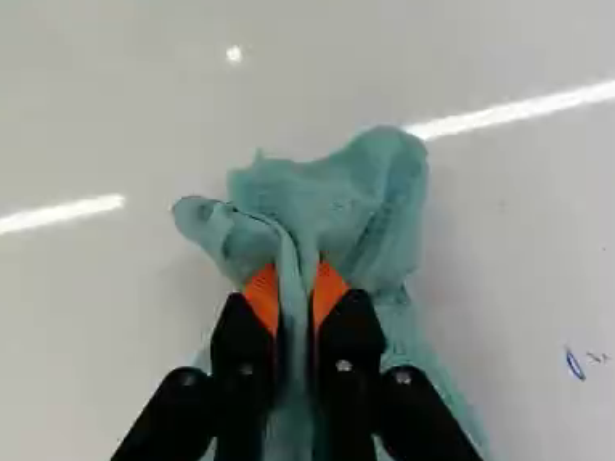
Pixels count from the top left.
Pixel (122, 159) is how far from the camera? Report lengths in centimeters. I'd say 27.2 cm.
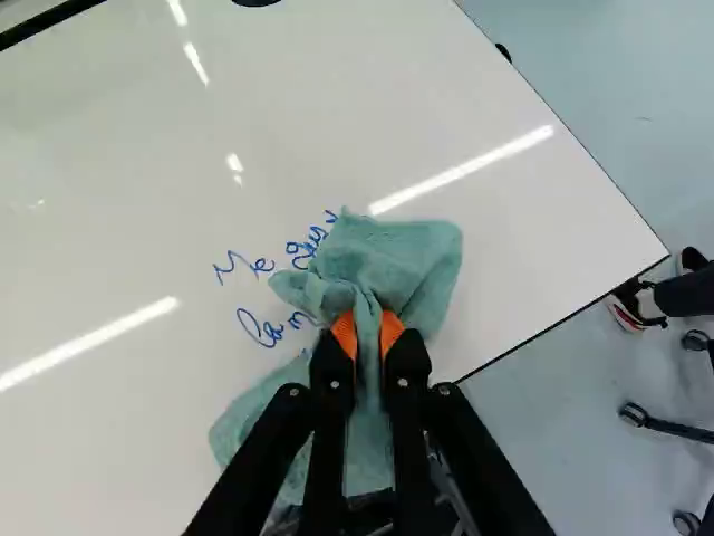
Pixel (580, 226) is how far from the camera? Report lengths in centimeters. I'd say 23.2 cm.
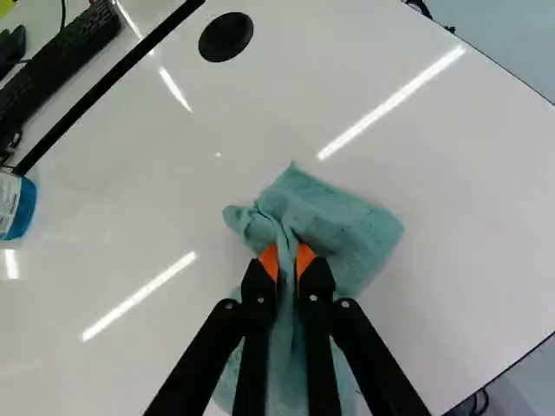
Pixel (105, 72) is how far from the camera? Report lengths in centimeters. I'd say 35.2 cm.
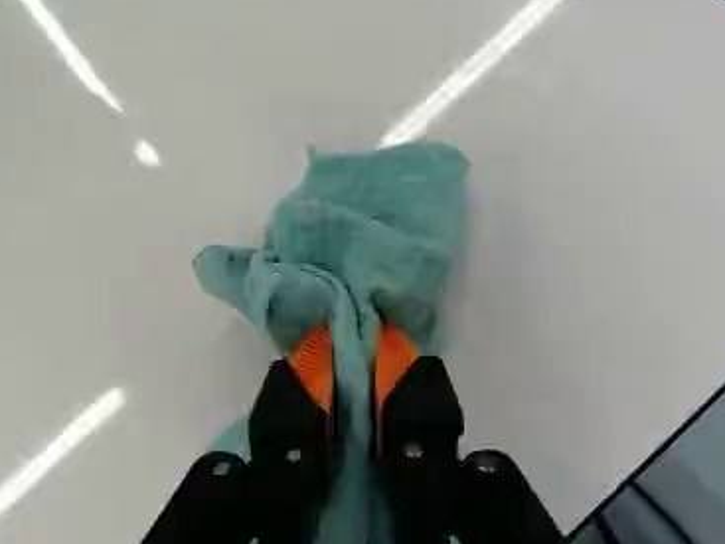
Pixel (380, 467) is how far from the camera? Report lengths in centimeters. I'd say 12.5 cm.
